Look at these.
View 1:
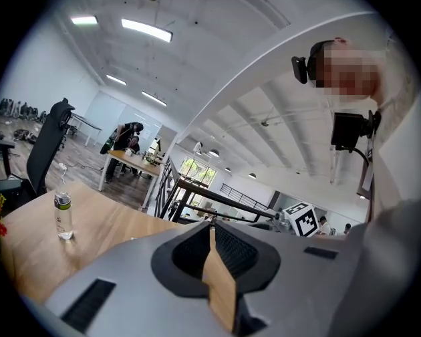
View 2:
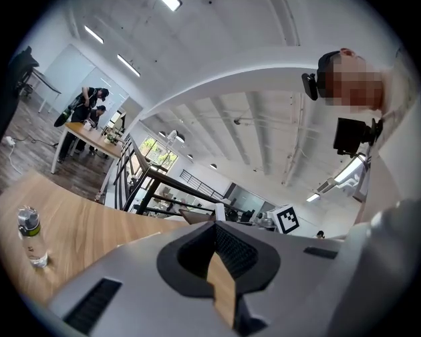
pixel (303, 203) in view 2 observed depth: 13.3 feet
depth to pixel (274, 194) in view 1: 17.8 feet
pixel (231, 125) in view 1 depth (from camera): 14.7 feet
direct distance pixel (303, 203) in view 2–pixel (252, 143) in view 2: 13.8 feet
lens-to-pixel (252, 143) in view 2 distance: 13.9 feet
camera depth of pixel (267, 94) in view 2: 6.4 feet
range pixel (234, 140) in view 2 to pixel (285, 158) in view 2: 7.8 feet
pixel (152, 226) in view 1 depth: 1.7 feet
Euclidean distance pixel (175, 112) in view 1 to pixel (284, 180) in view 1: 23.0 feet
